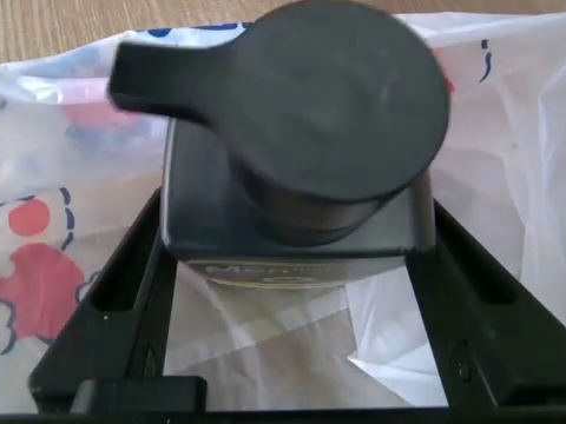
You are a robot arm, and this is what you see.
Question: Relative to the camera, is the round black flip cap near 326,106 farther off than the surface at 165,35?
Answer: no

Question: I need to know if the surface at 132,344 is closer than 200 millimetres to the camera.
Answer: yes

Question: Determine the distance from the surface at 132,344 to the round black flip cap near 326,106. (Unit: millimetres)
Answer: roughly 55 millimetres

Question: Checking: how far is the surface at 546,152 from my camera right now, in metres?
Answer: roughly 0.126 metres

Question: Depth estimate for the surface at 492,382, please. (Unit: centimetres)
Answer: roughly 7.3 centimetres

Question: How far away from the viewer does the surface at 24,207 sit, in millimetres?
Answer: roughly 152 millimetres

